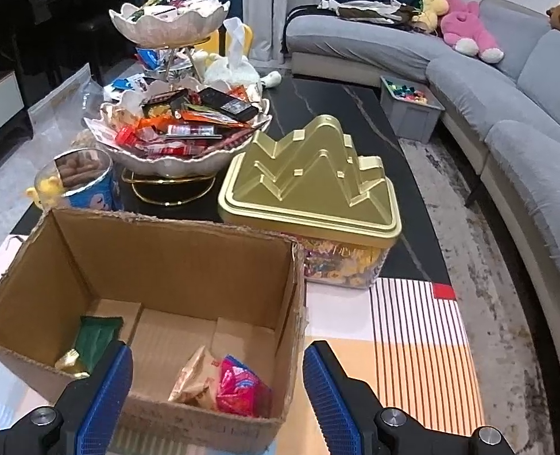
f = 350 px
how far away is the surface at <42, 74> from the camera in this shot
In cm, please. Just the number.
146.4

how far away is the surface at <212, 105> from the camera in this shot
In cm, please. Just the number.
53.4

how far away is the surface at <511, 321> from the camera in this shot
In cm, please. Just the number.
90.9

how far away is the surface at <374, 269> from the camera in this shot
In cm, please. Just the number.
41.4

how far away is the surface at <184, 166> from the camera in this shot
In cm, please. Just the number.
43.8

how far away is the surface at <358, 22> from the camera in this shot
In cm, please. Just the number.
168.3

